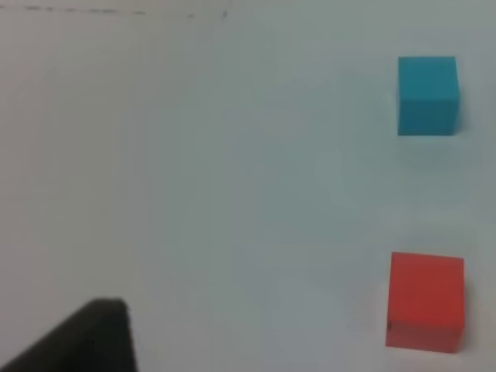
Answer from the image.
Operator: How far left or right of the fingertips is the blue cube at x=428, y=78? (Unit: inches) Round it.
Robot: right 3 inches
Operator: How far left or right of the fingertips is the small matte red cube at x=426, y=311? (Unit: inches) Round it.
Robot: right 2 inches
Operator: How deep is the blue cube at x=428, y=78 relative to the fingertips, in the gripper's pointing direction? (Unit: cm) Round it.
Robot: 32 centimeters
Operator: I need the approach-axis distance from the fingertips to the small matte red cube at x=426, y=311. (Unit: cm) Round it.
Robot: 17 centimeters
